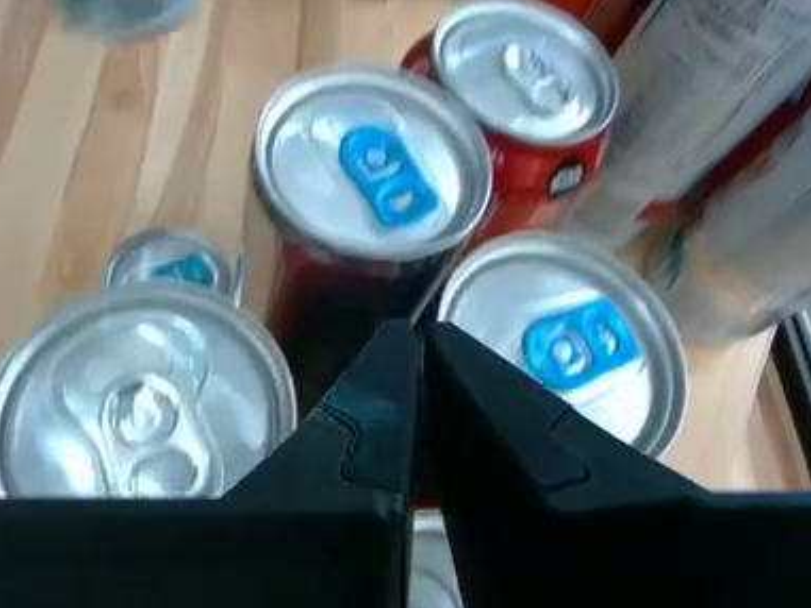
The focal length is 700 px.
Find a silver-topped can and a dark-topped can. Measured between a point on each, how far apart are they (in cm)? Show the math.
Silver-topped can: at (545, 298), depth ≈ 14.2 cm
Dark-topped can: at (369, 158), depth ≈ 14.8 cm
Offset in the image plane ≈ 4.7 cm
Depth offset = 14.8 - 14.2 = 0.6 cm
Straight-line distance = √(offset in the image plane² + depth offset²) = √(4.7² + 0.6²) = 4.7 cm
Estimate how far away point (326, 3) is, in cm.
58.2
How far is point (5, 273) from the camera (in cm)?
40.6
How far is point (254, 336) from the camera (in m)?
0.131
